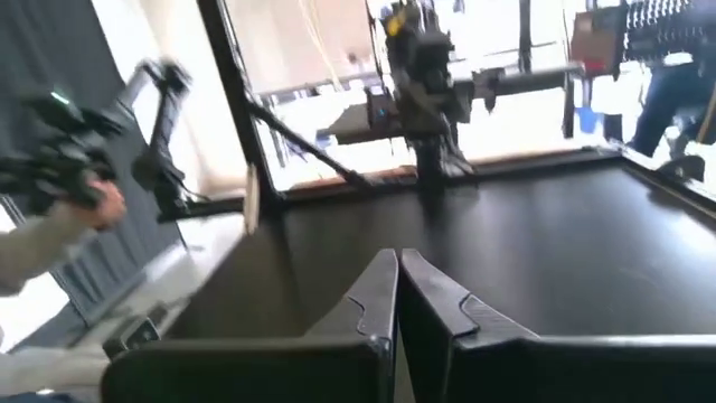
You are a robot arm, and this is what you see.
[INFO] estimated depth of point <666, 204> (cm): 54.2
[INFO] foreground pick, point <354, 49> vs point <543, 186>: point <543, 186>
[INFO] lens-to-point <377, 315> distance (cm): 6.6
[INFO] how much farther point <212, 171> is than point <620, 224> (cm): 285.8
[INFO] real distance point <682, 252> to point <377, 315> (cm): 53.9
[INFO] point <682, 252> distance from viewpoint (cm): 43.9
